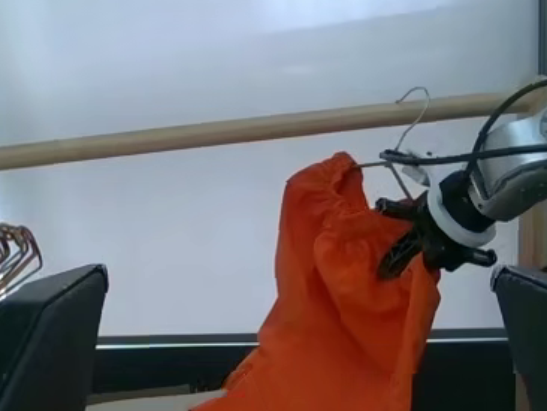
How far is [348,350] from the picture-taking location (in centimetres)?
60.7

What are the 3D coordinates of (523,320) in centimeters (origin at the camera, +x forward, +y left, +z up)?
(9.9, -4.1, -1.9)

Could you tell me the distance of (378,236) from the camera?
1.873 feet

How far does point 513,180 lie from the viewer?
1.455 ft

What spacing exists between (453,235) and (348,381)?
19.9 centimetres

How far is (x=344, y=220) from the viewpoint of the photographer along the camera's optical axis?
57.9cm

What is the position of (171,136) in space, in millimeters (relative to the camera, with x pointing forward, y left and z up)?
(720, 124, 83)

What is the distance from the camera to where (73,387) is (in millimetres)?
82

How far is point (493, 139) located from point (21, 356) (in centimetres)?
45.2

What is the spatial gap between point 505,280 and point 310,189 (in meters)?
0.503

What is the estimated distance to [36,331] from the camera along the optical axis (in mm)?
73

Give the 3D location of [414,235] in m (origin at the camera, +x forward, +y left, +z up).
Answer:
(0.538, -0.126, -0.027)

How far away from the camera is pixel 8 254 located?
0.784m

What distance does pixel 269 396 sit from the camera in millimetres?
599

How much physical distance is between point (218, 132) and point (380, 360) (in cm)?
32.1

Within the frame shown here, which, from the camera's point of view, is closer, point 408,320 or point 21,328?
point 21,328

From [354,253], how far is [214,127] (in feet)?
0.800

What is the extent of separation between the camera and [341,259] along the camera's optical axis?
579 millimetres

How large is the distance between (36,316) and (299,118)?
0.628 metres

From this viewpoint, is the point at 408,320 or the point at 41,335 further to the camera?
the point at 408,320
